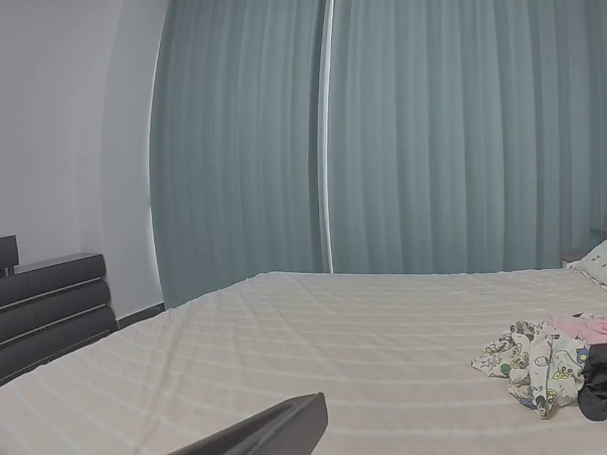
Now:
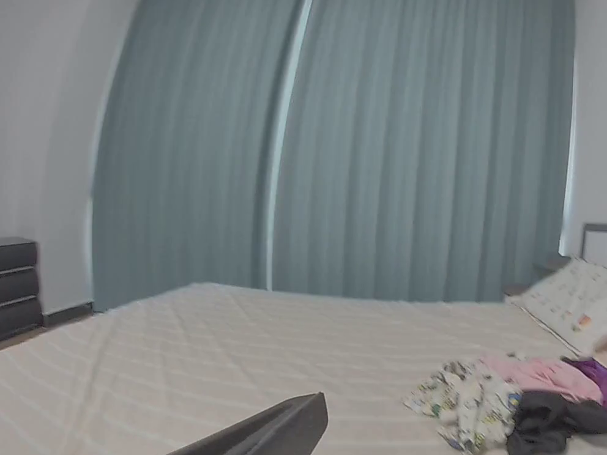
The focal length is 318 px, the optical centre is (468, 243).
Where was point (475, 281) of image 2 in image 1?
[533, 249]
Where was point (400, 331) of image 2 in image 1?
[463, 301]
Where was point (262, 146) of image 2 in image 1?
[310, 138]
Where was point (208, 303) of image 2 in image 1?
[275, 291]
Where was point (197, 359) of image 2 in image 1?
[269, 340]
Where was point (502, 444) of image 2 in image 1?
[574, 400]
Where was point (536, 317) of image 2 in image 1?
[598, 280]
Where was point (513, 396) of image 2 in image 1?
[581, 351]
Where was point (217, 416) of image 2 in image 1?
[291, 390]
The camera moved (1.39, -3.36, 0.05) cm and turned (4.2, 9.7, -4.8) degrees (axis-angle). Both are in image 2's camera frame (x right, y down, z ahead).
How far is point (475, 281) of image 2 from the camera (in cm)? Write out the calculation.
Same point in image 1: (533, 249)
Lens distortion: small
With the camera's turn undone = (533, 249) rotated by (-4.2, -9.7, 4.8) degrees = (477, 275)
Parallax in y = 275 - 281 = -6 px, too small to triangulate
Depth ≈ 191.8 cm
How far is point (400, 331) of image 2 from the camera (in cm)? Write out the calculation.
Same point in image 1: (463, 301)
Lens distortion: small
With the camera's turn undone = (463, 301) rotated by (-4.2, -9.7, 4.8) degrees = (402, 324)
Parallax in y = 324 - 331 = -7 px, too small to triangulate
Depth ≈ 109.7 cm
